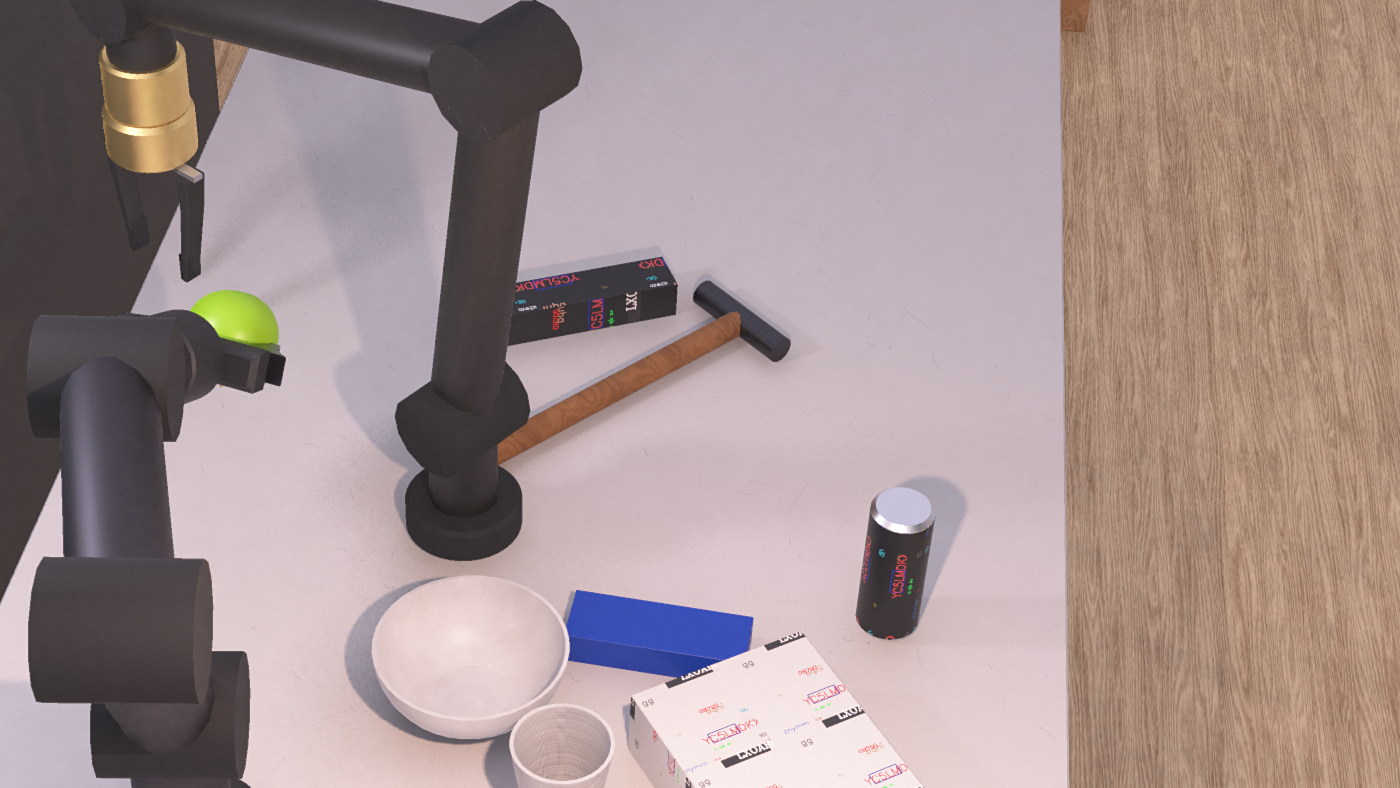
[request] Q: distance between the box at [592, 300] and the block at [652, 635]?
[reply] Approximately 0.43 m.
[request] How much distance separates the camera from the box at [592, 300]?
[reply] Approximately 2.31 m.
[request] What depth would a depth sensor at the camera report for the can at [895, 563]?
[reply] Approximately 1.99 m.
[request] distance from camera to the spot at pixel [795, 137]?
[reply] Approximately 2.60 m.
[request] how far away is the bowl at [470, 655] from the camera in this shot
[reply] Approximately 2.01 m.
